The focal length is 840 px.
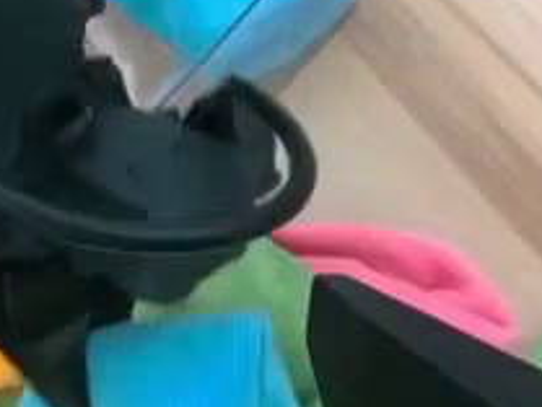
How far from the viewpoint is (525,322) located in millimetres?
390

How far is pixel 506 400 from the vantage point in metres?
0.079

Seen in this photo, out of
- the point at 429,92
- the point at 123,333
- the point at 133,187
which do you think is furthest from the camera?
the point at 429,92

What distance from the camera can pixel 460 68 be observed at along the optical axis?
1.447 feet

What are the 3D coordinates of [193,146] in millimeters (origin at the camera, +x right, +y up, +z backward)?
(-23, 17, -247)

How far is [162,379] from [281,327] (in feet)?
0.258

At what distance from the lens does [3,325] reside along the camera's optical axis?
0.848ft

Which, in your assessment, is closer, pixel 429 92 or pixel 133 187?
pixel 133 187

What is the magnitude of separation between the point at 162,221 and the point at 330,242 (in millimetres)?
169

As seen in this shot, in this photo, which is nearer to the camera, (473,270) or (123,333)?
(123,333)

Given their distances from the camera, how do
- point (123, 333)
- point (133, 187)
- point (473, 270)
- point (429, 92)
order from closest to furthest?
point (133, 187) < point (123, 333) < point (473, 270) < point (429, 92)

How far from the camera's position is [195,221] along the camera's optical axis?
0.744 feet

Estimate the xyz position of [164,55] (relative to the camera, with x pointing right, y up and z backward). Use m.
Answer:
(-0.062, 0.086, -0.487)

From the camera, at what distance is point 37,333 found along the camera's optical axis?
26.6 centimetres

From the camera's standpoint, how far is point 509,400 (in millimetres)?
79

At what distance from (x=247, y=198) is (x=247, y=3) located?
0.212 metres

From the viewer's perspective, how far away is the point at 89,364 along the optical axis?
0.296 m

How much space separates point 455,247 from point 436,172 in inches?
1.50

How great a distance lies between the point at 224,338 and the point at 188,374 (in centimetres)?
1.8

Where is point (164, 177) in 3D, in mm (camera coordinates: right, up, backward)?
(-30, 7, -236)

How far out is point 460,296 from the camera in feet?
1.201

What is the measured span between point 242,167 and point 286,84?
22.4cm

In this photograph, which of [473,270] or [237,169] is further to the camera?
[473,270]
